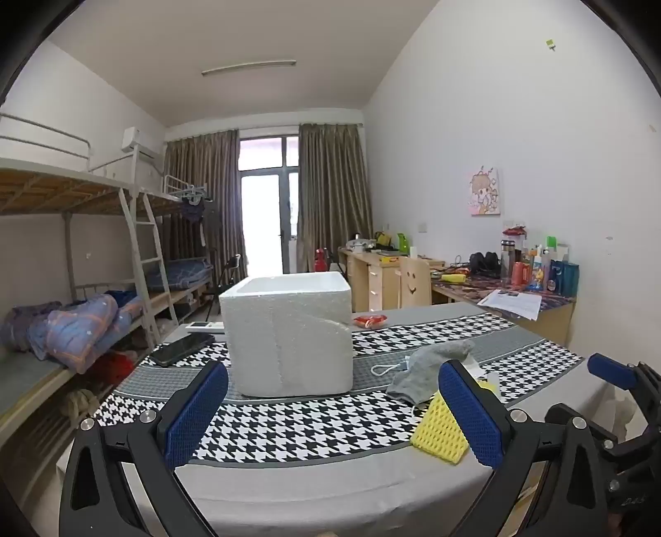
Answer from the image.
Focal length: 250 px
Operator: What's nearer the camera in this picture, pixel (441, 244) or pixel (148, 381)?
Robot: Pixel (148, 381)
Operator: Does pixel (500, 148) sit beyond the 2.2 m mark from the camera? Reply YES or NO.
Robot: NO
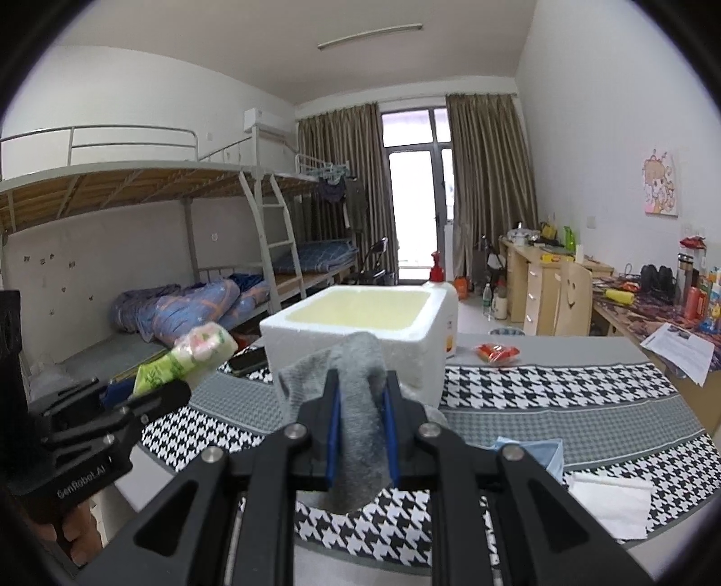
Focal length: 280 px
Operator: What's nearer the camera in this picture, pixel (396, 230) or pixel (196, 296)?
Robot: Pixel (196, 296)
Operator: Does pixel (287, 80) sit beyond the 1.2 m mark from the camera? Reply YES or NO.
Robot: YES
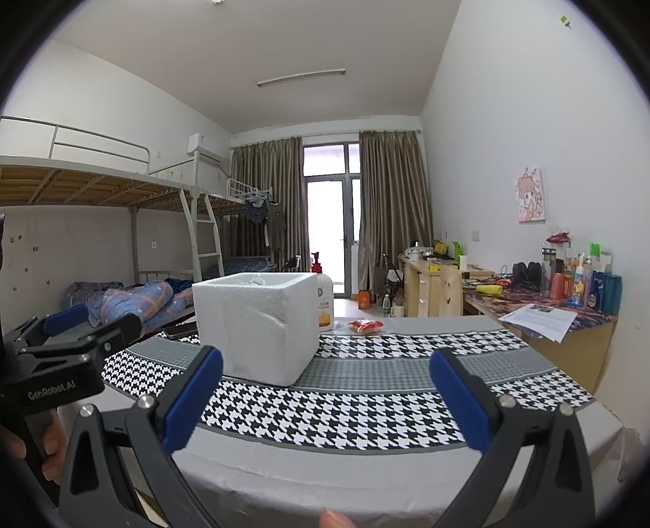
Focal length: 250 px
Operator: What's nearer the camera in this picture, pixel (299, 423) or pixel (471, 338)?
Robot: Pixel (299, 423)
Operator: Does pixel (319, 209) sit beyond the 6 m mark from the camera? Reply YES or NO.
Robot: NO
